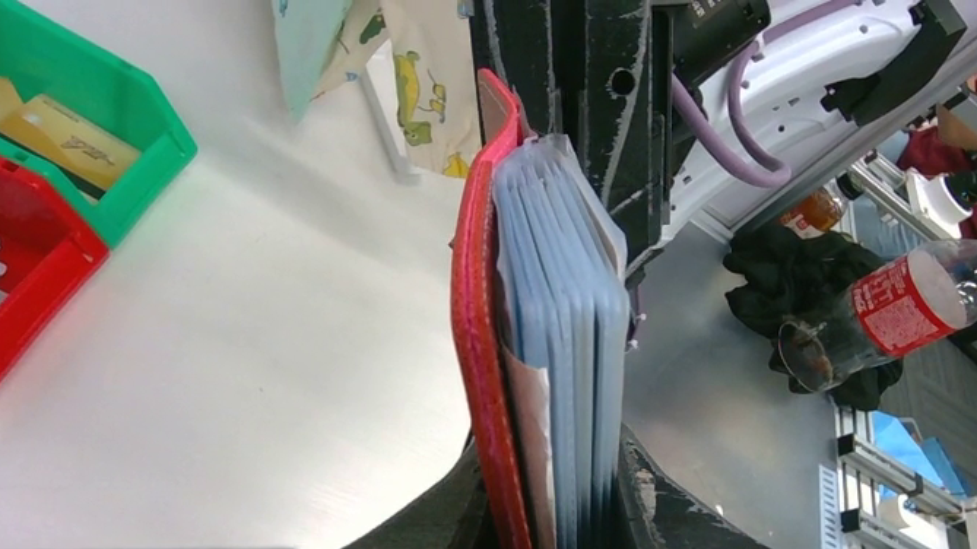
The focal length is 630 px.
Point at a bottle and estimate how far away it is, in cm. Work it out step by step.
Position in the image: (919, 300)
Edge pixels: (895, 259), (931, 343)
Apparent size = sqrt((931 - 895)^2 + (343 - 259)^2) = 91 px
Real size ≈ 10.3 cm
Distance from the camera = focal length * real size / apparent size = 630 * 10.3 / 91 = 71.3 cm
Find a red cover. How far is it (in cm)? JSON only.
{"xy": [476, 339], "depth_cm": 8.0}
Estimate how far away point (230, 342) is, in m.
0.492
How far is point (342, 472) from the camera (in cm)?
49.8
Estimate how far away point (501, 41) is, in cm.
20.2
